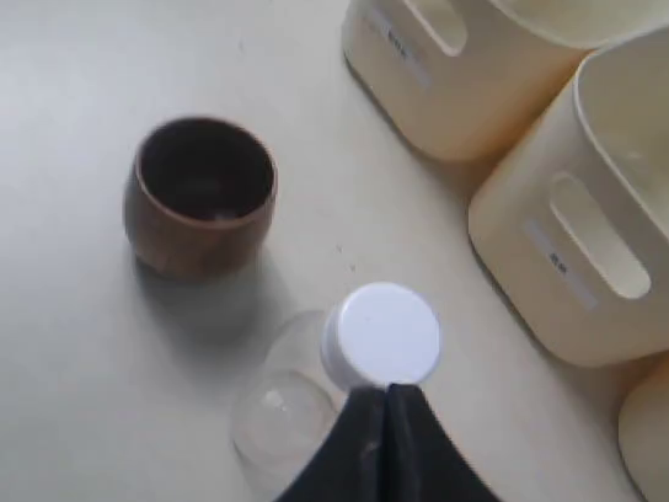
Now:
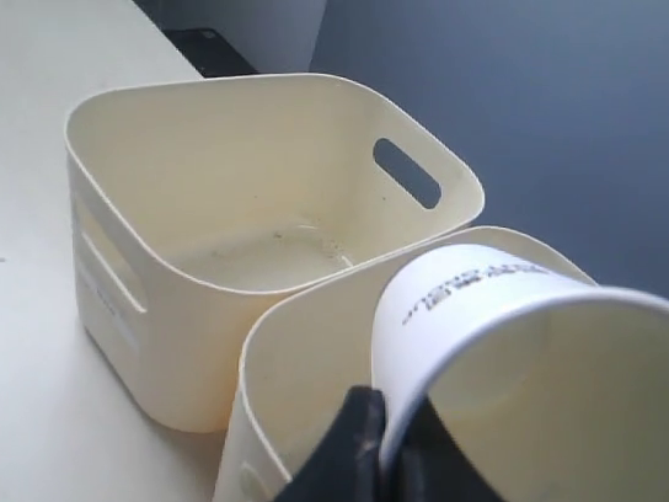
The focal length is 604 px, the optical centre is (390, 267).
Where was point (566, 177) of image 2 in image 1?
out of view
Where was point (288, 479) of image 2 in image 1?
[619, 184]
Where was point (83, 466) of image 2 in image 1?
[370, 177]
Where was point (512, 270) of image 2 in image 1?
out of view
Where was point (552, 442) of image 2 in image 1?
out of view
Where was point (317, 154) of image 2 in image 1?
out of view
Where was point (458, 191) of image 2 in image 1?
out of view
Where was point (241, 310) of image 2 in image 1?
[550, 57]
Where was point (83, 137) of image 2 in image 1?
out of view
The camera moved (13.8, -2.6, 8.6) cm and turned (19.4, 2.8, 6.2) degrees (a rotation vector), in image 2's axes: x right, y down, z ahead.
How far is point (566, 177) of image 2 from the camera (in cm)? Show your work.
Same point in image 1: out of view, so can't triangulate
Depth by eye ≈ 76.4 cm
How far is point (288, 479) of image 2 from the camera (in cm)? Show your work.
Same point in image 1: (619, 184)
Lens distortion: small
With the camera's turn undone = (619, 184) rotated by (-19.4, -2.8, -6.2) degrees = (588, 367)
Disparity in x = 588 − 288 = 300 px
Pixels from centre = 588 − 390 = 198 px
Depth = (focal length × move right − pixels from centre × move ahead) / disparity = (604 × 13.8 − 198 × 8.6) / 300 = (8335.2 − 1702.8) / 300 = 6632.4 / 300 = 22.1 cm
